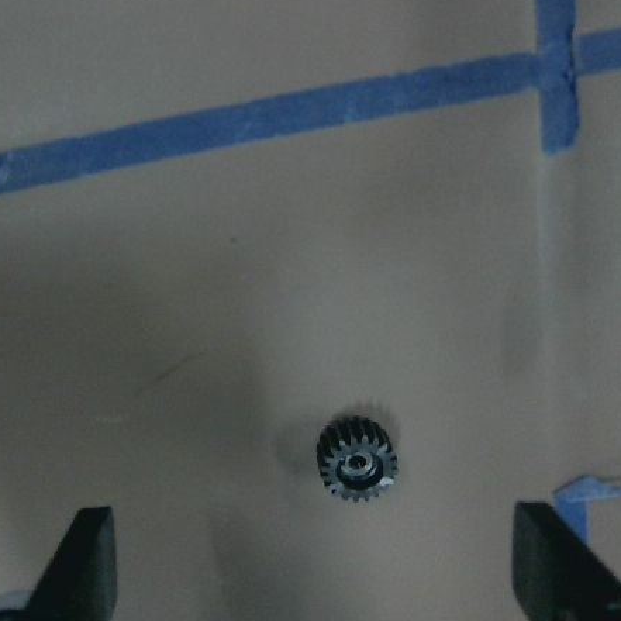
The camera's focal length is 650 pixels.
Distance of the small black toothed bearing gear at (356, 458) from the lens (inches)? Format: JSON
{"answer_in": 7.5}
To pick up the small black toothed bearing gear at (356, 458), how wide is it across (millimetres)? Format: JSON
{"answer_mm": 22}
